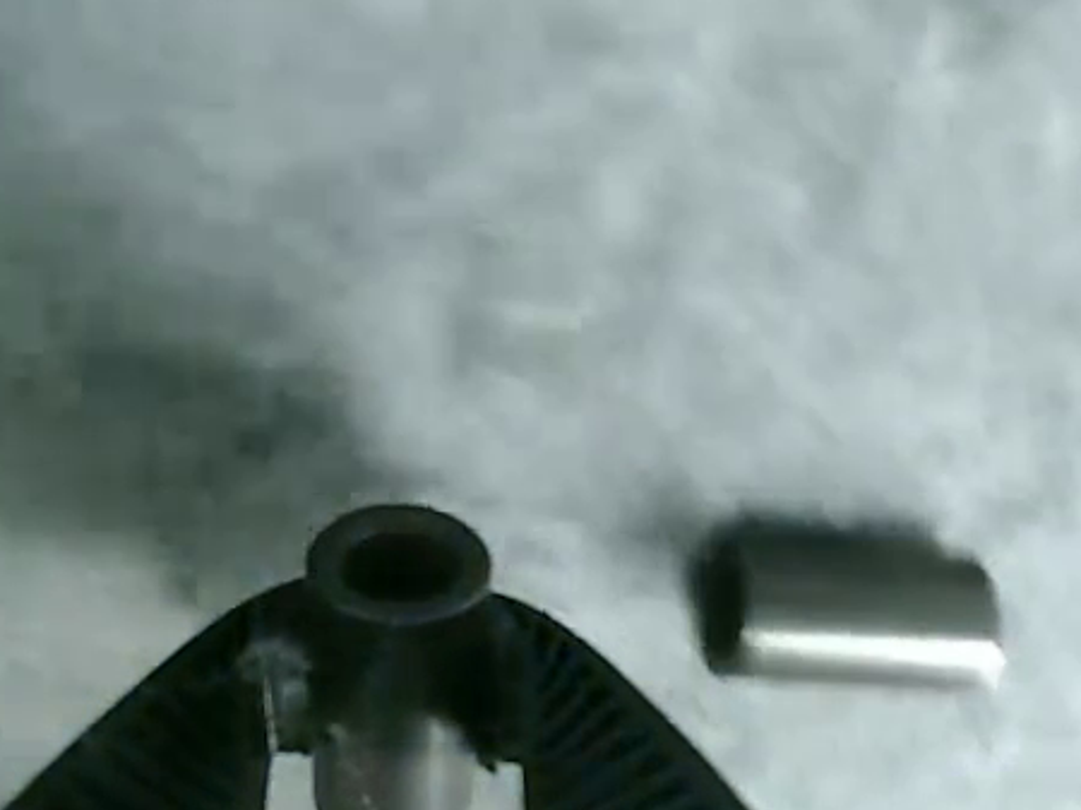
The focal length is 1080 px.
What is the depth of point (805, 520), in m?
0.14
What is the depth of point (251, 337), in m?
0.11
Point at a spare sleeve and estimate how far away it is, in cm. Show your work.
Pixel: (849, 609)
Endpoints: (842, 681), (852, 528)
Size in the image = sqrt((852 - 842)^2 + (681 - 528)^2) = 153 px
Physical size: about 1.9 cm
Depth = focal length * physical size / size in the image = 1080 * 1.9 / 153 = 13.4 cm
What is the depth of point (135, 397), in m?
0.12
